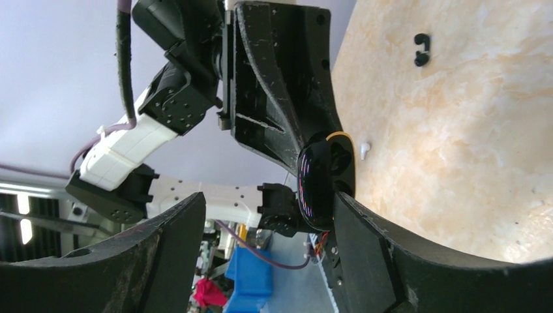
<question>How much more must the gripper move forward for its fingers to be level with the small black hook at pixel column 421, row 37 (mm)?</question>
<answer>Approximately 292 millimeters.</answer>
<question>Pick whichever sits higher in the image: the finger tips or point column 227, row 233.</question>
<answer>In the image, the finger tips appear higher than point column 227, row 233.</answer>
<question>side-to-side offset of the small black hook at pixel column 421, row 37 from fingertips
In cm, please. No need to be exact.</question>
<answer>Estimate: 20 centimeters to the right.</answer>
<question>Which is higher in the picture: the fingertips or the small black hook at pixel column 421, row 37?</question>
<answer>The small black hook at pixel column 421, row 37 is higher in the picture.</answer>
